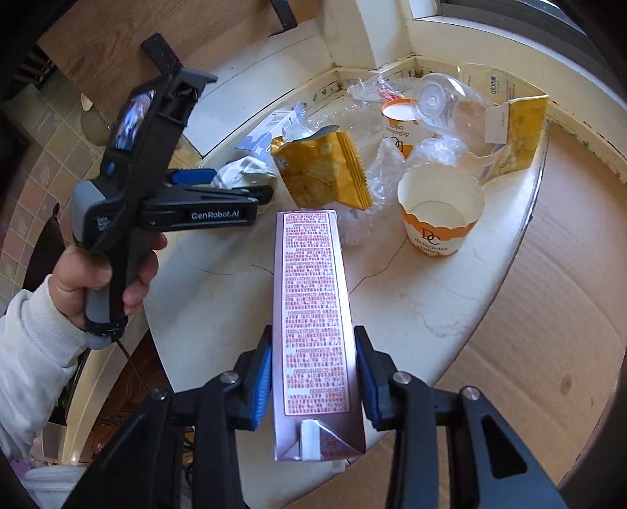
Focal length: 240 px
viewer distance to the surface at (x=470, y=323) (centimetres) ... 13.3
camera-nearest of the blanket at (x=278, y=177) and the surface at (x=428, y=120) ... Can't see any blanket.
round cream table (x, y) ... (x=220, y=298)
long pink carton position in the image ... (x=314, y=298)
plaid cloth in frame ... No.
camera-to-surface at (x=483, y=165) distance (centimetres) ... 13.6
